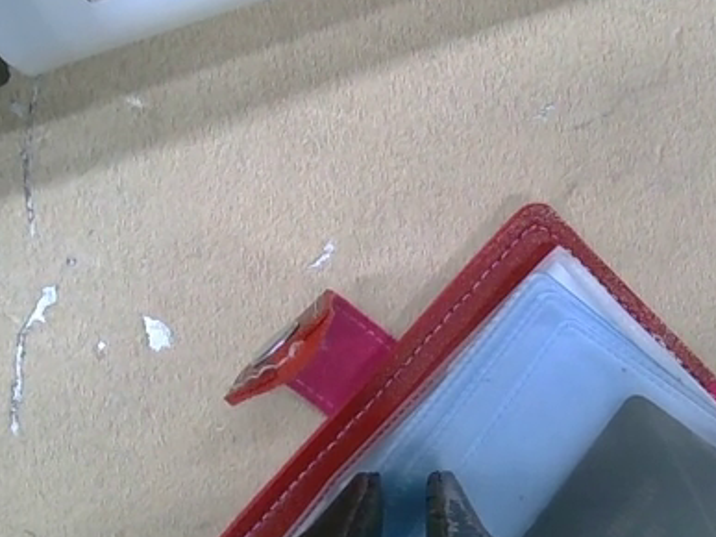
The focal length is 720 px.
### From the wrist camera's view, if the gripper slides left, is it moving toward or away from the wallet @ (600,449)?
away from

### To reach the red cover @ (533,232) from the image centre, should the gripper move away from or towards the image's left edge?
away from

